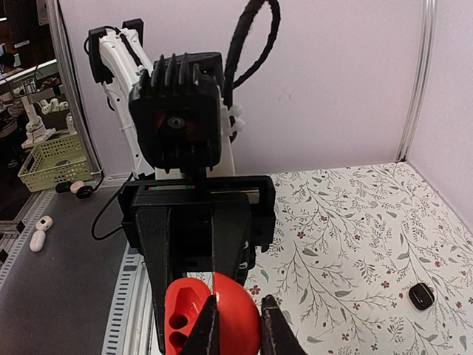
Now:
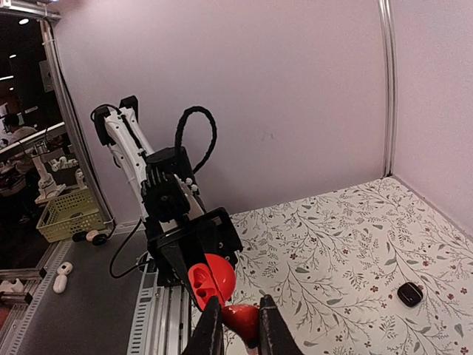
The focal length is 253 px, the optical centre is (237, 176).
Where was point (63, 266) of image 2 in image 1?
[43, 221]
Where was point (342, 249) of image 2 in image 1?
[354, 234]
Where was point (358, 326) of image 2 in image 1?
[366, 325]
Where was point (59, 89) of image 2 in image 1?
[54, 20]
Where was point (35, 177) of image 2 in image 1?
[27, 121]
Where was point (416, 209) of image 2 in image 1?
[430, 202]
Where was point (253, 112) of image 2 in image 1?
[273, 66]
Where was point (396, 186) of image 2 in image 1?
[411, 173]
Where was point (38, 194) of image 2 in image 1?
[25, 138]
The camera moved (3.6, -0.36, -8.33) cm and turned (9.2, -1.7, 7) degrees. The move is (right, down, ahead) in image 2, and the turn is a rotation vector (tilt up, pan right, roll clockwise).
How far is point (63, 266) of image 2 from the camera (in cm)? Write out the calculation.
Match in image 1: (43, 221)
Lens distortion: too large to triangulate
Depth by eye ≈ 60.9 cm
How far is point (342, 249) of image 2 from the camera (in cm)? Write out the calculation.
Match in image 1: (354, 234)
Lens distortion: too large to triangulate
Depth by eye ≈ 55.3 cm
